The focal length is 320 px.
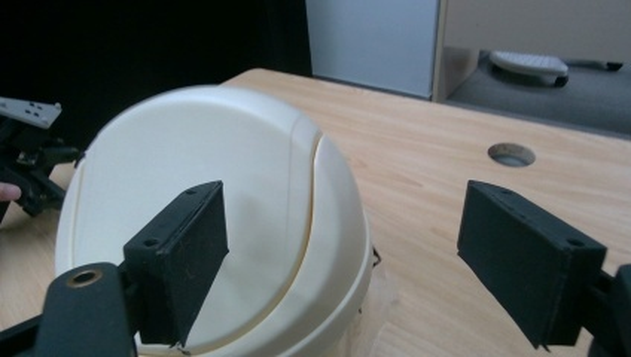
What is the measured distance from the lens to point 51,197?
0.35m

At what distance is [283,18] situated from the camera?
1570mm

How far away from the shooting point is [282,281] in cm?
11.1

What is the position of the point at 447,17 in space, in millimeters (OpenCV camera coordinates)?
(556, -677, 1351)

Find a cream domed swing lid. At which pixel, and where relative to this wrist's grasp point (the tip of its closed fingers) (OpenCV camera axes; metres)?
(261,219), offset (-0.029, 0.009, 0.008)

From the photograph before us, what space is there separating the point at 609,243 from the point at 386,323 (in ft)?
0.66

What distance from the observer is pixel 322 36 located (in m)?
1.74

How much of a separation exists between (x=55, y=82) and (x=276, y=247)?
133.8 cm

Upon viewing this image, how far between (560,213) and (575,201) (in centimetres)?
2.5

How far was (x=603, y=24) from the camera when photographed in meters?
1.05

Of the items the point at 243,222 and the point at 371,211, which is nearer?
the point at 243,222

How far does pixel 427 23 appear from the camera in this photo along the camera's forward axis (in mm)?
1397

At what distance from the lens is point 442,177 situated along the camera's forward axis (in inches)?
14.19

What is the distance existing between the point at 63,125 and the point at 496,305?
4.554 ft

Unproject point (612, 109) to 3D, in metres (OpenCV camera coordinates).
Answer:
(1.280, -0.296, 1.383)

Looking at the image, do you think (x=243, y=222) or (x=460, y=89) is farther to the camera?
(x=460, y=89)

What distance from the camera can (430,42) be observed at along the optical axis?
1.44 metres

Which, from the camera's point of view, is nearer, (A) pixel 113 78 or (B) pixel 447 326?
(B) pixel 447 326
